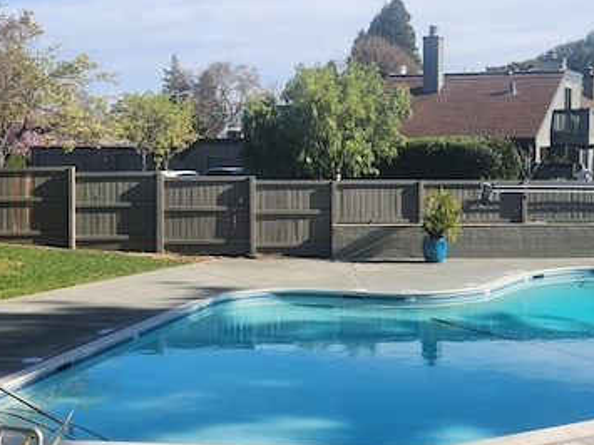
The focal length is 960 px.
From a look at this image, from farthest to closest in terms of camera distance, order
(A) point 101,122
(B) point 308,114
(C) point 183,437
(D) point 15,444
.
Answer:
(A) point 101,122, (B) point 308,114, (C) point 183,437, (D) point 15,444

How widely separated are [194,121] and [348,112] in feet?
157

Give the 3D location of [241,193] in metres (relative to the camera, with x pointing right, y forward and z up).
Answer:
(-1.29, 22.48, 0.69)

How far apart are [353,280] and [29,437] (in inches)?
535

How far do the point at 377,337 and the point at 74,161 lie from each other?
3478cm

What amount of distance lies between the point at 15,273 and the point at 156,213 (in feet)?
15.7

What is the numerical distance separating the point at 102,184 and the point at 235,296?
6668 mm

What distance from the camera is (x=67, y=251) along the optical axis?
2165cm

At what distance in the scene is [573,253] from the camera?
22.6 meters

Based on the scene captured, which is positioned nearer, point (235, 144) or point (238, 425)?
point (238, 425)

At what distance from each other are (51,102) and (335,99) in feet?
35.8

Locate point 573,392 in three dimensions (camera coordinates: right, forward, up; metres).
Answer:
(3.25, 11.11, -2.00)

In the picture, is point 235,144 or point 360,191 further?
point 235,144

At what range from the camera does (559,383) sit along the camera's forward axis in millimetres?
11547

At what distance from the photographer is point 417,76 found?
4562cm

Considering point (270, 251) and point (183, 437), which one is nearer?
point (183, 437)

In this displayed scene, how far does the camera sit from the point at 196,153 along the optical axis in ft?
139

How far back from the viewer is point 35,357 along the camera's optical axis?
11.5 metres

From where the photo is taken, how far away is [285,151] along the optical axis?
101 ft

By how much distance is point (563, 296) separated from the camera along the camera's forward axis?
18.7 m

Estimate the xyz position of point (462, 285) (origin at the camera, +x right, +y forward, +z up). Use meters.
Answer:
(3.21, 18.38, -1.22)

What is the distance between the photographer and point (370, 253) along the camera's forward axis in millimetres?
22441

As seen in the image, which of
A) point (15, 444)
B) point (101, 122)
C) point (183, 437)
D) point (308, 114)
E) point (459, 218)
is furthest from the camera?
point (101, 122)
